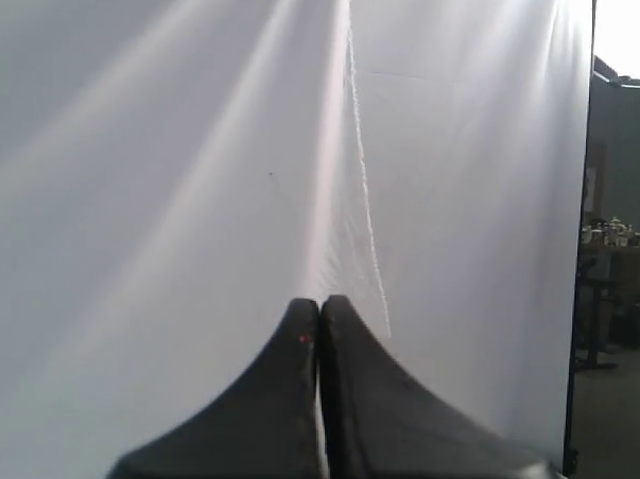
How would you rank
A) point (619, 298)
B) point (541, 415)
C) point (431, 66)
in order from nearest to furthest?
1. point (431, 66)
2. point (541, 415)
3. point (619, 298)

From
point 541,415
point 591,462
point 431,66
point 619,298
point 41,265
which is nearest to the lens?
point 41,265

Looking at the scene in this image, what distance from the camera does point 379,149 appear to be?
789 mm

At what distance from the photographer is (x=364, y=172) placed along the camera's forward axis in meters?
0.778

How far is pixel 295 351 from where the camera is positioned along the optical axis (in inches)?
3.84

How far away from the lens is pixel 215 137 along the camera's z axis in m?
0.659

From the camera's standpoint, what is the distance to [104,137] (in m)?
0.595

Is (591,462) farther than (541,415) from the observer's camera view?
Yes

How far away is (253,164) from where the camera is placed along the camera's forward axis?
2.257ft

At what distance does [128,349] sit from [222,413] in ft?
1.997

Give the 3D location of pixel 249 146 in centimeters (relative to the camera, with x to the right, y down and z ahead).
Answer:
(-9.2, -12.3, 68.3)

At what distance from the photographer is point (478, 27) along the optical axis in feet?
2.791

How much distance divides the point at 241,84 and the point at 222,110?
0.145 ft

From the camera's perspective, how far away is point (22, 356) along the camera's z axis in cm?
57.8

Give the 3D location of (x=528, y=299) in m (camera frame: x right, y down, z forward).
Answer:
(0.379, 0.109, 0.970)

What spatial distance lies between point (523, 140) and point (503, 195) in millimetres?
104

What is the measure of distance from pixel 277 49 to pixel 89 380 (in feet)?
1.550

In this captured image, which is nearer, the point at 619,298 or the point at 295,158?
the point at 295,158

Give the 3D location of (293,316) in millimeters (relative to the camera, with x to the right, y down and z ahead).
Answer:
(-6, 17, 116)

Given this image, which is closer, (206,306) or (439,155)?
(206,306)

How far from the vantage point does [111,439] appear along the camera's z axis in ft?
2.072

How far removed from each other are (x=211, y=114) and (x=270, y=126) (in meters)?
0.081

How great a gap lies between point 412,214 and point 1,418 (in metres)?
0.599
